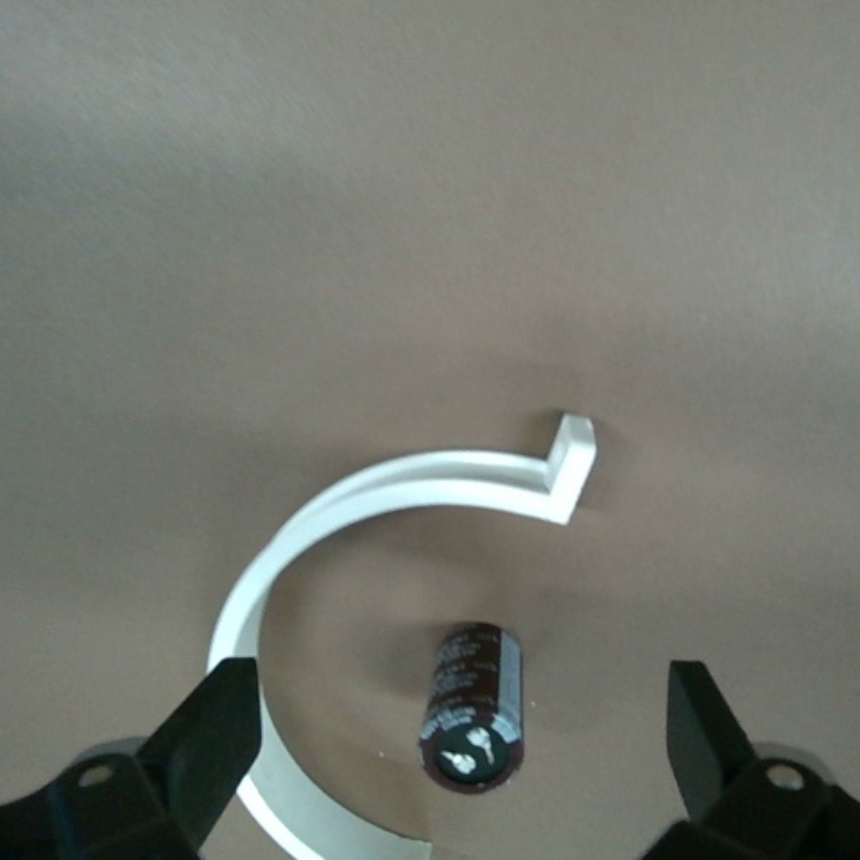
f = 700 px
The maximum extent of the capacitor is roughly 5.1 cm.
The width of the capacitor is 2.6 cm.
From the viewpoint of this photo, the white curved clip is 23.6 cm away.
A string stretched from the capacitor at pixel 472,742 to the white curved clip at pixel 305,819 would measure 8.8 cm.
